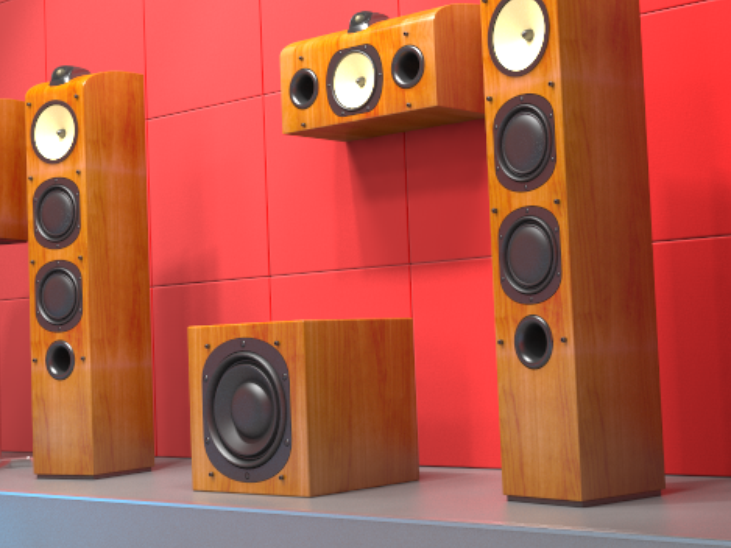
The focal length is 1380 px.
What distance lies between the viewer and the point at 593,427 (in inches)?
97.6

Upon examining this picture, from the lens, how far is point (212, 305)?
3.92 m

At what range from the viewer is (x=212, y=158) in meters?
3.93

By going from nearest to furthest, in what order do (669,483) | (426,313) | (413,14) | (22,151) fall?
(669,483)
(413,14)
(426,313)
(22,151)

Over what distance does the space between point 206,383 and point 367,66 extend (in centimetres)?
84

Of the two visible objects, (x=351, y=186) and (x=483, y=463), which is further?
(x=351, y=186)

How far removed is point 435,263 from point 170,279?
100cm

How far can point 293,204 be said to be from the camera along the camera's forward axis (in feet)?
12.2

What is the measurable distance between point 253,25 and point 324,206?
1.91 ft

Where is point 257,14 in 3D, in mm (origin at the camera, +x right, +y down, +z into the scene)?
(-297, -717, 3811)

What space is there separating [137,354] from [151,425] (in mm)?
192

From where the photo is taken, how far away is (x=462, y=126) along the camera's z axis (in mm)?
3328

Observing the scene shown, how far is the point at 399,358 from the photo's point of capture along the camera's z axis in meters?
3.04

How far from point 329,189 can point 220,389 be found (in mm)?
821

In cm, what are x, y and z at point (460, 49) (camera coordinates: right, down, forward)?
(22, -52, 316)

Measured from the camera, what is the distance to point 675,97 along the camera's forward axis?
2939 mm

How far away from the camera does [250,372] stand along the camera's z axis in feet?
9.62

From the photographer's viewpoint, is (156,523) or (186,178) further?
(186,178)

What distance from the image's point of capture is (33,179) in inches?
139

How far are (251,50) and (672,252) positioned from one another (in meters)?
1.43

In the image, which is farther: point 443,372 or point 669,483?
point 443,372

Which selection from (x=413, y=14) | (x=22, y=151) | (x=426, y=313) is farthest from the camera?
(x=22, y=151)

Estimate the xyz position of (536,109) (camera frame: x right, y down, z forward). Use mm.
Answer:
(315, -302, 2527)
